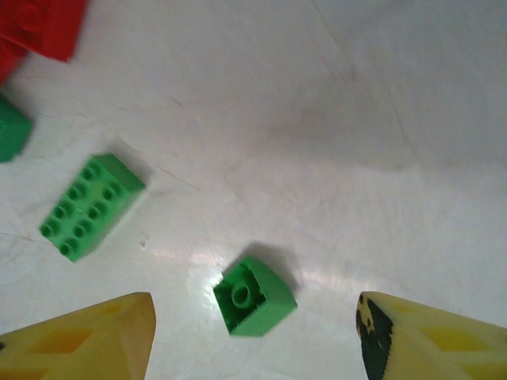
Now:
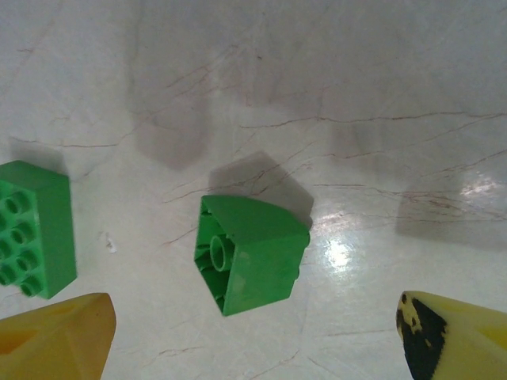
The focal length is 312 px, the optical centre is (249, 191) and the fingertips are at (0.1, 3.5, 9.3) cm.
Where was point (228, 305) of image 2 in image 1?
[236, 330]
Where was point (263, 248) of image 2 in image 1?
[276, 307]
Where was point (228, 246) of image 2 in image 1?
[255, 296]
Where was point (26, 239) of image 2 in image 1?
[97, 218]
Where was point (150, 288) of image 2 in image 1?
[154, 287]
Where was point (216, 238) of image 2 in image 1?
[244, 286]
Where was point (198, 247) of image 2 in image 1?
[221, 282]
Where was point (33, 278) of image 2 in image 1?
[75, 243]
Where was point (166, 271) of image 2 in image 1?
[177, 282]
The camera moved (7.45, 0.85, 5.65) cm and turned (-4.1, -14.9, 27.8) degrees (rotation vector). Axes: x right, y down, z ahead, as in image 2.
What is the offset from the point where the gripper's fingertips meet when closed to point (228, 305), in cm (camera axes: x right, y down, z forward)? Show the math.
Match in image 1: (236, 330)
Lens distortion: small
Without the rotation = (236, 330) rotated by (4.1, 14.9, -27.8) degrees = (378, 281)
Parallax in x = 378 - 228 = 150 px
Pixels from centre = 378 - 249 = 129 px
Depth = (focal length × move right - pixels from centre × move ahead) / parallax = (312 × 7.45 - 129 × 5.65) / 150 = (2324.4 - 728.85) / 150 = 1595.55 / 150 = 10.6 cm
Right of the camera = (x - centre x) × depth / focal length = (228 - 249) × 10.6 / 312 = -0.7 cm
Down from the camera = (y - centre y) × depth / focal length = (305 - 191) × 10.6 / 312 = 3.9 cm
From the fingertips = (right, down, depth) - fingertips = (-0.7, 3.9, 10.6) - (0.1, 3.5, 9.3) = (-0.8, 0.4, 1.3) cm
Between the fingers? maybe
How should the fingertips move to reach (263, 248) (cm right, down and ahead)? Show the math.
Match in image 1: (276, 307)
Lens distortion: small
Without the rotation = (276, 307) rotated by (4.1, 14.9, -27.8) degrees = (407, 244)
Parallax in x = 407 - 263 = 144 px
Pixels from centre = 407 - 249 = 158 px
Depth = (focal length × move right - pixels from centre × move ahead) / parallax = (312 × 7.45 - 158 × 5.65) / 144 = (2324.4 - 892.7) / 144 = 1431.7 / 144 = 9.9 cm
Right of the camera = (x - centre x) × depth / focal length = (263 - 249) × 9.9 / 312 = 0.4 cm
Down from the camera = (y - centre y) × depth / focal length = (248 - 191) × 9.9 / 312 = 1.8 cm
From the fingertips = (right, down, depth) - fingertips = (0.4, 1.8, 9.9) - (0.1, 3.5, 9.3) = (0.3, -1.7, 0.6) cm
Between the fingers? maybe
